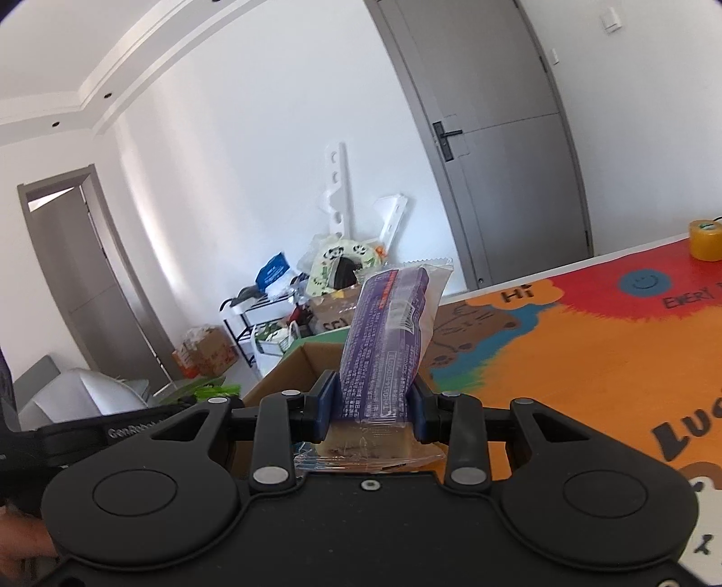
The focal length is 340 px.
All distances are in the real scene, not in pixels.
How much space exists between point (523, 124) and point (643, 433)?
1813mm

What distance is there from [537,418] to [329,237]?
1.682 m

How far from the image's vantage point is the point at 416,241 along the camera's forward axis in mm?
1914

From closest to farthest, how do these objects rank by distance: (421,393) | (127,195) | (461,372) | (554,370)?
(421,393) → (554,370) → (461,372) → (127,195)

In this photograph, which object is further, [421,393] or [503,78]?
[503,78]

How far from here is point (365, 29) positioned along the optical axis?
1.442 metres

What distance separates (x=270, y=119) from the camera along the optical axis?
1.739m

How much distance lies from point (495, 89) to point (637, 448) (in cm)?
185.7

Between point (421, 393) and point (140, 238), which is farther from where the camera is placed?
point (140, 238)

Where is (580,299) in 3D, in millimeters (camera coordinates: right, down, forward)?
(302, 2, 418)

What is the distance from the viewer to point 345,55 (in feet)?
5.009

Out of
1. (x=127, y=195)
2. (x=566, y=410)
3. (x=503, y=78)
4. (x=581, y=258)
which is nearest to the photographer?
(x=566, y=410)

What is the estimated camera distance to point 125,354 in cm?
215.1

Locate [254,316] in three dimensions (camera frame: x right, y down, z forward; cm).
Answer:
(-77.6, 12.3, 217.1)

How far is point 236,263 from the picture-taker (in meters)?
2.175

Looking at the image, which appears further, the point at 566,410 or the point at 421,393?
the point at 566,410

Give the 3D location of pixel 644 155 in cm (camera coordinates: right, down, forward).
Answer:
(103.3, -53.8, 86.9)

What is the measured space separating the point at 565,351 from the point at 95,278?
2.893 meters

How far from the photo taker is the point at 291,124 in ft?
5.696

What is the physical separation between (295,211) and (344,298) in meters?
0.642

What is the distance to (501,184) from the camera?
1701 mm

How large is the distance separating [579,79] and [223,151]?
2.062m

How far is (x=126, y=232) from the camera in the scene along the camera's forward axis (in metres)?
2.132
